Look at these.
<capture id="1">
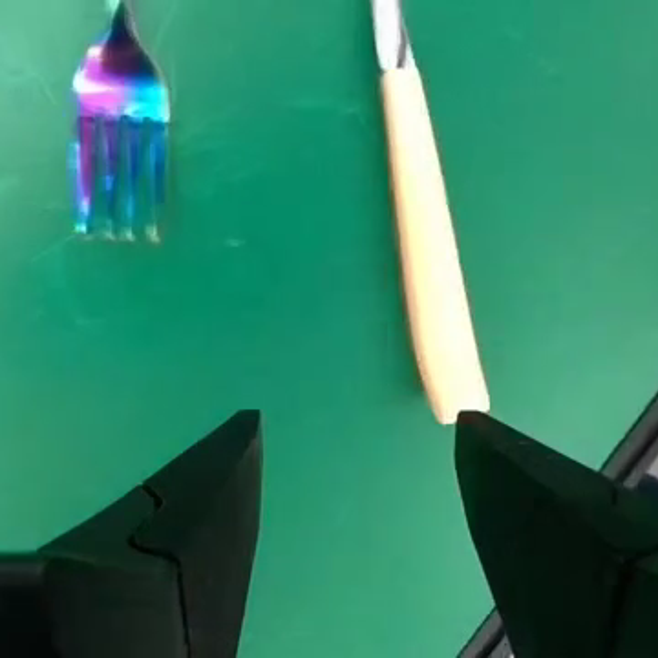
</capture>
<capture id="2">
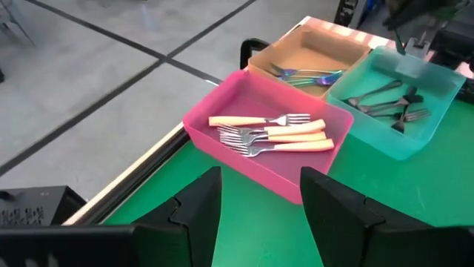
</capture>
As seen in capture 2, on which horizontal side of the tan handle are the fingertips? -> Left.
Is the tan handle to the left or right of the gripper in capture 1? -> Right.
